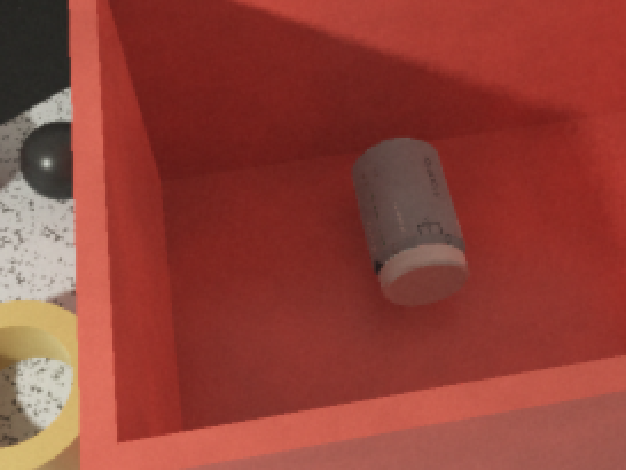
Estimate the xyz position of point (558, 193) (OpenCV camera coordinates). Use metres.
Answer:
(0.176, -0.030, 0.660)

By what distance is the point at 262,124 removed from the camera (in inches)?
25.14

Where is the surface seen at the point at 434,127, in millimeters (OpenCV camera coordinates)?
(89, -79, 674)

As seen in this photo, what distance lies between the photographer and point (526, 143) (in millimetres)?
684

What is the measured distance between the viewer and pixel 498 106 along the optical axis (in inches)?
26.18

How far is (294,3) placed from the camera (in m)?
0.546

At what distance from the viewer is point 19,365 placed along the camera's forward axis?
606 millimetres

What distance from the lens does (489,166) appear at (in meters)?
0.674

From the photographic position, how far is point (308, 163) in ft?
2.229

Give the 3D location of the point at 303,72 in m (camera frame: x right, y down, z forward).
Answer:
(-0.006, -0.106, 0.599)

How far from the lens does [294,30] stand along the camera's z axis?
56.5cm

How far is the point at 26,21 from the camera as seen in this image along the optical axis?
1.766 metres
